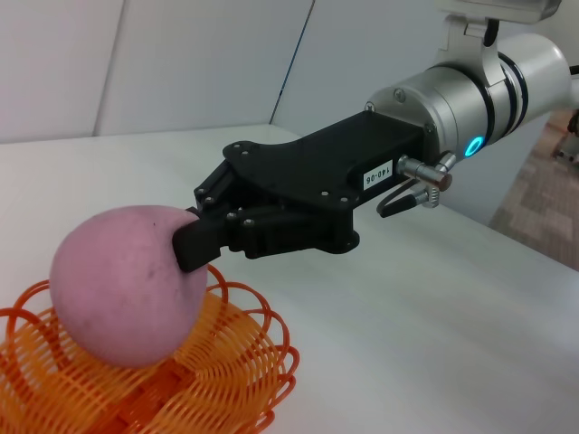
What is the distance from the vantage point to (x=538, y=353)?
1.614 feet

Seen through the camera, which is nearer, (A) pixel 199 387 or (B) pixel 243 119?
(A) pixel 199 387

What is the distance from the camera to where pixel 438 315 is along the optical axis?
19.28 inches

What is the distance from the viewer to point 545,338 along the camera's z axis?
524mm

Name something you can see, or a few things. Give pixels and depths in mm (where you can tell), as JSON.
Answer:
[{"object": "basket", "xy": [208, 380], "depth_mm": 299}, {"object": "peach", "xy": [128, 286]}]

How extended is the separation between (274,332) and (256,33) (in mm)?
496

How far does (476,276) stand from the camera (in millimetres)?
608

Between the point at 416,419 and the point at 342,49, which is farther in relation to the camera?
the point at 342,49

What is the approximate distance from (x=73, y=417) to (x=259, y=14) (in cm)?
60.6

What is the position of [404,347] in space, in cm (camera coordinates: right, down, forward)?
(9.2, 9.8, 42.0)

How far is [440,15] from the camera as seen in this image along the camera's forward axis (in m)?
0.78

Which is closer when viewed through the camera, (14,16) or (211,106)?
(14,16)

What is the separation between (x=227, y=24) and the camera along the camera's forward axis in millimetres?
686

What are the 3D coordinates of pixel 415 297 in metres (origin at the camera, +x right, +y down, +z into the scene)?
(0.121, 0.072, 0.505)

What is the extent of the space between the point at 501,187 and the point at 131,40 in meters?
0.55

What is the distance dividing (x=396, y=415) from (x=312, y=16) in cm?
66.5

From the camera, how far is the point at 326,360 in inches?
14.54

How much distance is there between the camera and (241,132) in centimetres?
80.0
